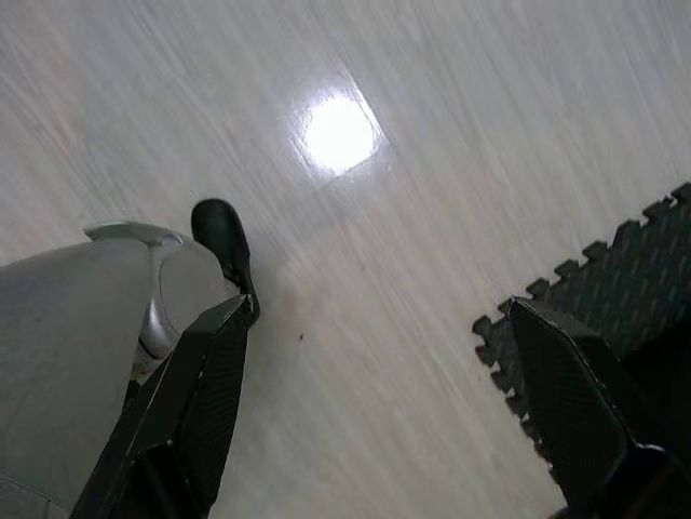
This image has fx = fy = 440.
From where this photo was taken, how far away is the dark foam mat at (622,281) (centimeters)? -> Roughly 61.9 cm from the viewpoint.
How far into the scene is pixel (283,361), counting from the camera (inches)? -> 24.7 in.
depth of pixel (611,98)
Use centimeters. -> Looks like 62.3 cm.
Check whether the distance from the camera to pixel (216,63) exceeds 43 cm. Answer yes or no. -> Yes.
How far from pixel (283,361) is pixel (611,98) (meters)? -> Roughly 0.601 m.
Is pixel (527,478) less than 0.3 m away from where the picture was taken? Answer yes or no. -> No.
